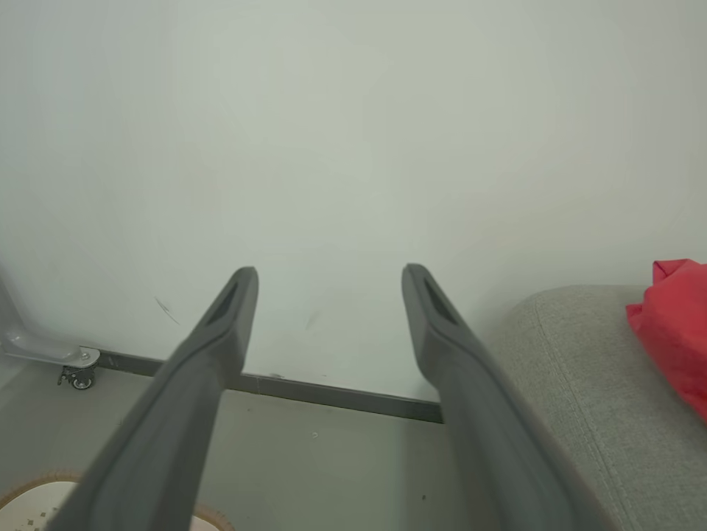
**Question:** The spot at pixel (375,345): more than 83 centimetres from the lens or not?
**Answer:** No.

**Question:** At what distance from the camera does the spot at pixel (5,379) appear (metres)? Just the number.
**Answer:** 0.644

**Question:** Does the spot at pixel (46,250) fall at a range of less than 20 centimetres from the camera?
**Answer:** No.

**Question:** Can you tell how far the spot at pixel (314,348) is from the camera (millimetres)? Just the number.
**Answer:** 604

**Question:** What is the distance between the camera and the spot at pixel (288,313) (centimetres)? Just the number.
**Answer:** 57.3

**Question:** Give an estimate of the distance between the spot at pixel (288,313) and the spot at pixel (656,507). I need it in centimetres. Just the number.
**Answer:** 45.3

